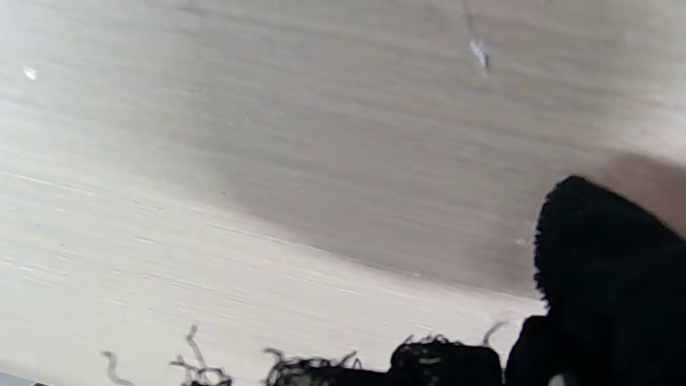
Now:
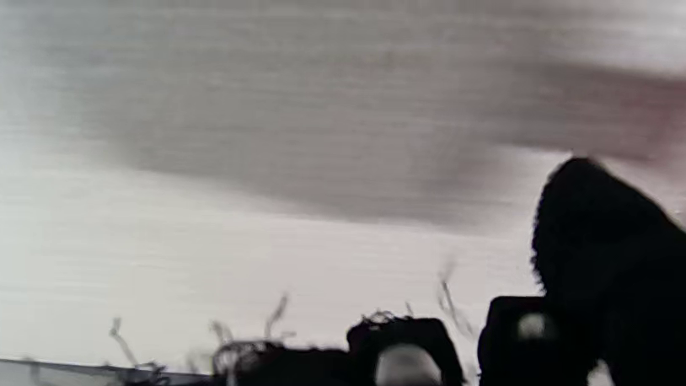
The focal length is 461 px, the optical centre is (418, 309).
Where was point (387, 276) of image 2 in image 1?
out of view
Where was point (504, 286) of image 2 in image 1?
out of view
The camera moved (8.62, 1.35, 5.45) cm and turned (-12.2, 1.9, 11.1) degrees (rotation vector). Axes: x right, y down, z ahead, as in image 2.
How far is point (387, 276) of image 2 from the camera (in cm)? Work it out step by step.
Same point in image 1: out of view, so can't triangulate
Estimated depth ≈ 17.2 cm
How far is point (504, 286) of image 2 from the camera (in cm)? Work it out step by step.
Same point in image 1: out of view, so can't triangulate
Estimated depth ≈ 17.4 cm
